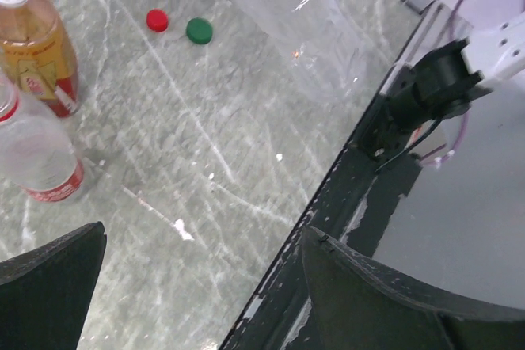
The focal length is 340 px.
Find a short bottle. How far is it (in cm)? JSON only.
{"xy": [20, 136], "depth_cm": 24.0}
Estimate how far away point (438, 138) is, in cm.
57.2
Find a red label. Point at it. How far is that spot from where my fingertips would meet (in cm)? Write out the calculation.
Where the fingertips would meet: pixel (202, 232), depth ≈ 14.9 cm
Red label: pixel (57, 194), depth ≈ 34.7 cm
Forward = object depth − fingertip depth = 34.7 − 14.9 = 19.8 cm
Right of the fingertips ≈ -15.6 cm
Down from the fingertips ≈ -1.5 cm
Distance = √(forward² + right² + down²) = √(19.8² + (-15.6)² + (-1.5)²) = 25.3 cm
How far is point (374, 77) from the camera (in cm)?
57.9
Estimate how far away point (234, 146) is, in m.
0.484
